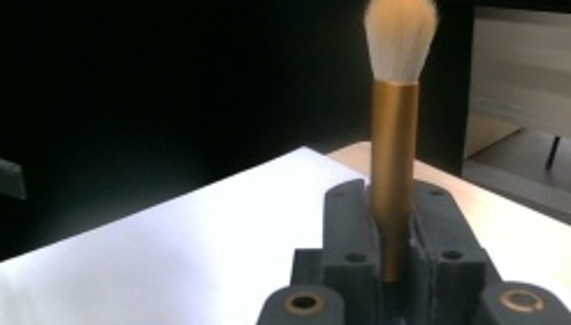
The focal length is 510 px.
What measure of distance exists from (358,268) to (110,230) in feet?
1.746

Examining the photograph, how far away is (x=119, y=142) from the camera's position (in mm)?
1137

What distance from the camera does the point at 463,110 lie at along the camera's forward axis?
1.377m

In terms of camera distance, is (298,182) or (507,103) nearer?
(298,182)

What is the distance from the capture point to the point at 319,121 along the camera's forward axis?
1.496 metres

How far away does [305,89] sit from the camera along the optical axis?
1.434 meters

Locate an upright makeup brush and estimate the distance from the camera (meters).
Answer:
(395,110), 0.080 meters

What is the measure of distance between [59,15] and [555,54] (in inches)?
50.91

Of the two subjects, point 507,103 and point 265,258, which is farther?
point 507,103

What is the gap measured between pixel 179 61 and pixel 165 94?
0.262ft

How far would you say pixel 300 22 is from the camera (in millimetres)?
1367

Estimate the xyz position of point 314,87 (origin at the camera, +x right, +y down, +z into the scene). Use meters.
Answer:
(0.087, -0.213, 1.450)

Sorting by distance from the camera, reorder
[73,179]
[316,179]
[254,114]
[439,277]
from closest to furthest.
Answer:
[439,277] → [316,179] → [73,179] → [254,114]

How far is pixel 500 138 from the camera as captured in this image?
6.745 ft

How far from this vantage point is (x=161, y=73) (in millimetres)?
1165

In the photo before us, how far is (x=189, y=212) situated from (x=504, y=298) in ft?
1.729

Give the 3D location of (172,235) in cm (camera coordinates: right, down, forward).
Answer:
(-11.4, 7.6, 53.4)

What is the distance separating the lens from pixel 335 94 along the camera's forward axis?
1506 millimetres
